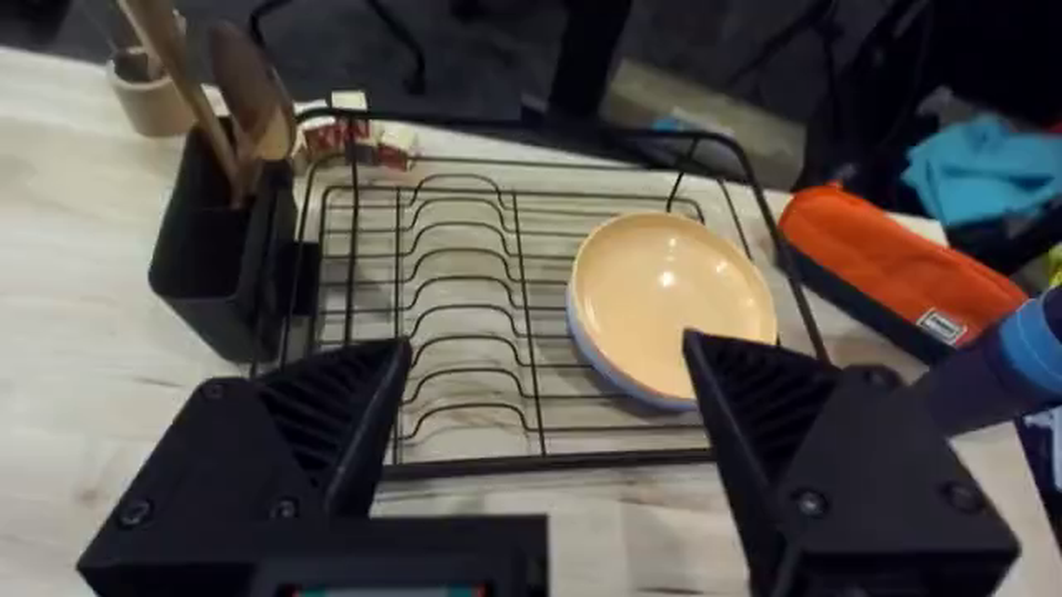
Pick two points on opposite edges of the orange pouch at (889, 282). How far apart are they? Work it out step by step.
Physical size ≈ 9.9 cm
Endpoints: (867, 323), (917, 233)
Size in the image = sqrt((917 - 867)^2 + (323 - 233)^2) = 103 px
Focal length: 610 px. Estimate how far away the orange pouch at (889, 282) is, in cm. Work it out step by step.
Distance = focal length * physical size / size in the image = 610 * 9.9 / 103 = 58.6 cm
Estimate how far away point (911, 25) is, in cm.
204.8
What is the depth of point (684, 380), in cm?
47.4
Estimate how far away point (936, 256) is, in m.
0.530
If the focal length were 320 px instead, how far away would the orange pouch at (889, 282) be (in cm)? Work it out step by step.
Distance = focal length * physical size / size in the image = 320 * 9.9 / 103 = 30.8 cm
